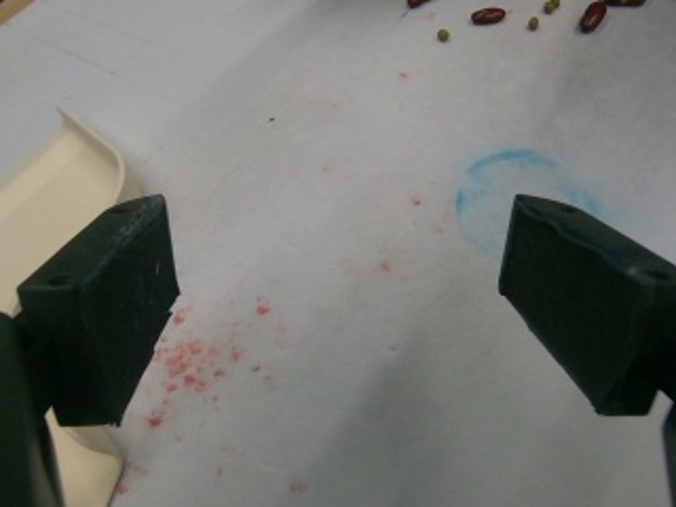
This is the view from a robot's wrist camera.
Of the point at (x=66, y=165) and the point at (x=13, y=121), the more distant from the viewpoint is the point at (x=13, y=121).
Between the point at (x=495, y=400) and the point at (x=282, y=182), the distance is 0.11 m.
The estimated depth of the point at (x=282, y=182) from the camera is 0.19 m.
